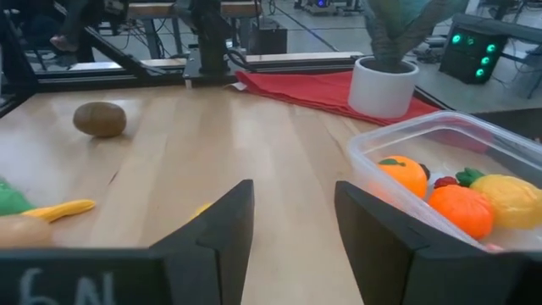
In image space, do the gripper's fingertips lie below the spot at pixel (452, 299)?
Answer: No.
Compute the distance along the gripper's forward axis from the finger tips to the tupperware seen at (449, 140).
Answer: The tupperware seen at (449, 140) is 0.233 m ahead.
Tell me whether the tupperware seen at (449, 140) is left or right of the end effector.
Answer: For the tupperware seen at (449, 140), it's right.
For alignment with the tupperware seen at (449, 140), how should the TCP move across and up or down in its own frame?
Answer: Go 0.216 m right and 0.054 m down.
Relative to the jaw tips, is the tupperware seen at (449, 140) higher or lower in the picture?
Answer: In the picture, the tupperware seen at (449, 140) appears higher than the jaw tips.
